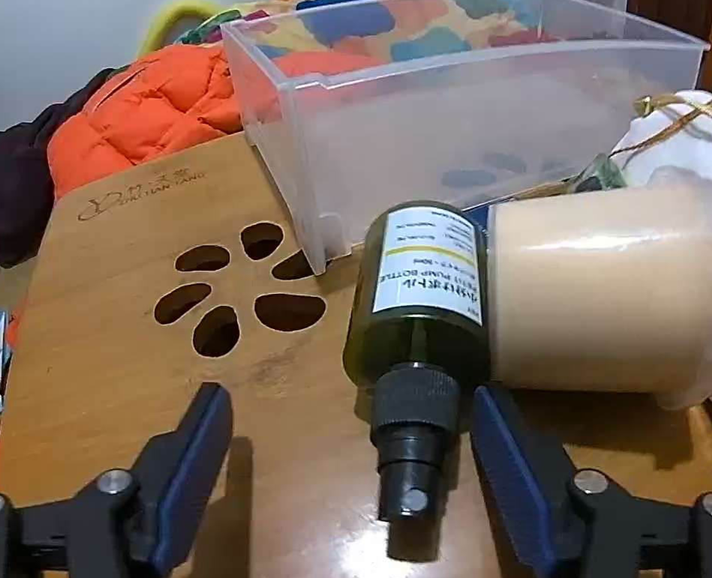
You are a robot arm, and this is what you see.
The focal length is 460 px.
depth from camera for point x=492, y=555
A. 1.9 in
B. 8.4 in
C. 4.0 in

C. 4.0 in

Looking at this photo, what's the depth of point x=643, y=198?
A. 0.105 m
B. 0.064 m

A. 0.105 m

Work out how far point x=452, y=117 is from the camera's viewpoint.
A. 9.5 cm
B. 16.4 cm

B. 16.4 cm

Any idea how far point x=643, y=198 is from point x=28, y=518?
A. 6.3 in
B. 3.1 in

A. 6.3 in

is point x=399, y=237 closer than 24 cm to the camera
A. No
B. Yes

B. Yes

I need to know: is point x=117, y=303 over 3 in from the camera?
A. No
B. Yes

B. Yes

